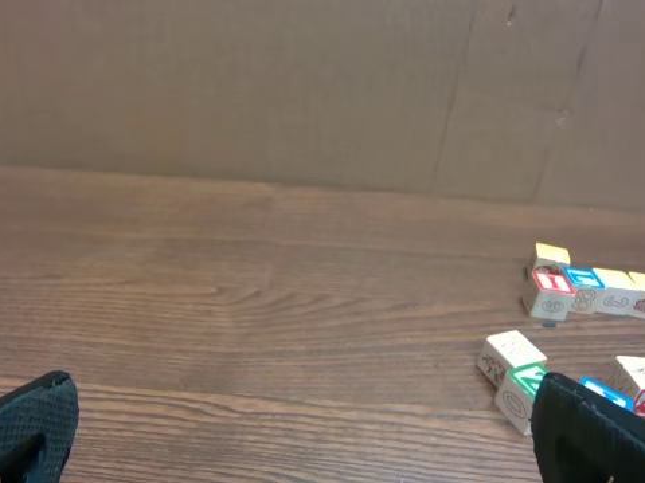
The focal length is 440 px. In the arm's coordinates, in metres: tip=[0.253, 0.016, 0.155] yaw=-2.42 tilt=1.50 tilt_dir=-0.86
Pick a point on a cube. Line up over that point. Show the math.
Cube: pixel (641, 380)
Spot straight below the gripper: below the picture
Gap right in the picture ≈ 0.243 m
Gap up in the picture ≈ 0.141 m
Picture right, in the arm's axes = (cos(yaw), sin(yaw)) = (cos(-2.42), sin(-2.42)) = (-0.751, -0.661)
Picture up, in the arm's axes = (-sin(yaw), cos(yaw)) = (0.661, -0.751)
Move = gap right × picture right + gap up × picture up = 0.243 × (-0.751, -0.661) + 0.141 × (0.661, -0.751) = (-0.089, -0.267) m
New position = tip + move = (0.253, 0.016) + (-0.089, -0.267) = (0.164, -0.251) m
Length of the move = √((-0.089)² + (-0.267)²) = 0.281 m
Lined up before moving (within 0.02 m)? 0.281 ≥ 0.02, so no
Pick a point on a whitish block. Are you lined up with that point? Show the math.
Whitish block: pixel (509, 350)
Spot straight below the gripper: below the picture
Gap right in the picture ≈ 0.162 m
Gap up in the picture ≈ 0.165 m
Picture right, in the arm's axes = (cos(yaw), sin(yaw)) = (cos(-2.42), sin(-2.42)) = (-0.751, -0.661)
Picture up, in the arm's axes = (-sin(yaw), cos(yaw)) = (0.661, -0.751)
Move = gap right × picture right + gap up × picture up = 0.162 × (-0.751, -0.661) + 0.165 × (0.661, -0.751) = (-0.013, -0.231) m
New position = tip + move = (0.253, 0.016) + (-0.013, -0.231) = (0.240, -0.215) m
Length of the move = √((-0.013)² + (-0.231)²) = 0.231 m
Lined up (within 0.02 m)? 0.231 ≥ 0.02, so no
